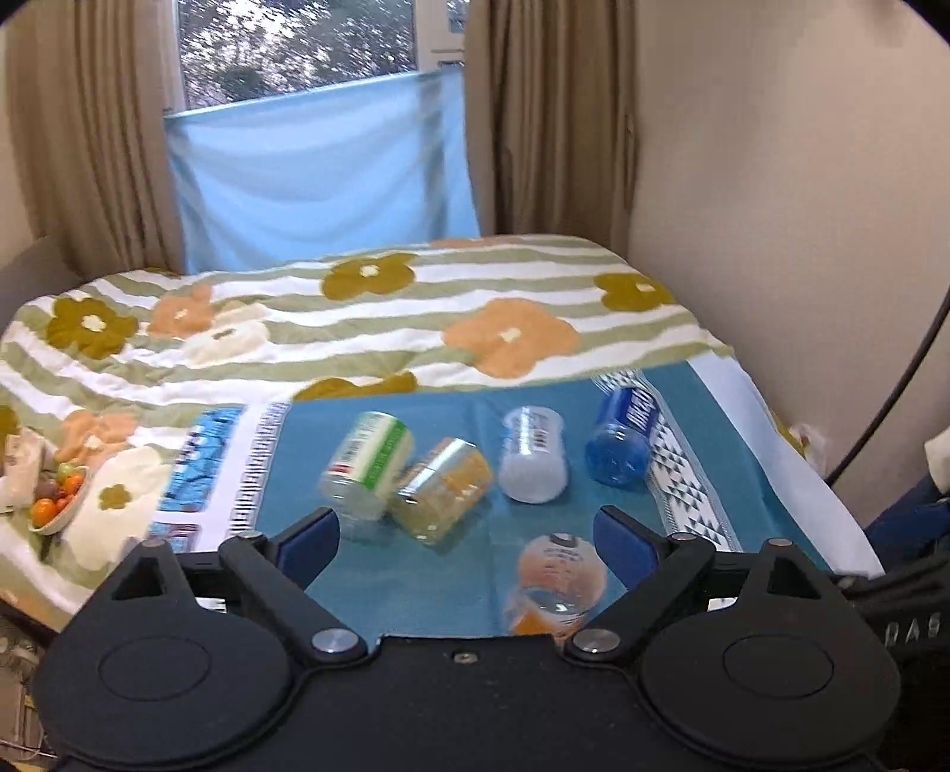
(1) To check whether a tray fits between them, you run a ruler from the green-labelled cup @ <369, 467> toward the white cup @ <530, 455>. Which way in the picture does it point, left or right?
A: left
B: right
Solution: B
(2) To decrease the gap between the blue cup @ <621, 443> and the green-labelled cup @ <369, 467> by moving only the blue cup @ <621, 443>, do I sweep it left or right in the image?
A: left
B: right
Solution: A
(3) If this image were rotated a full 360 degrees, on which side of the blue cup @ <621, 443> would the yellow cup @ <443, 493> be, right or left?
A: right
B: left
Solution: B
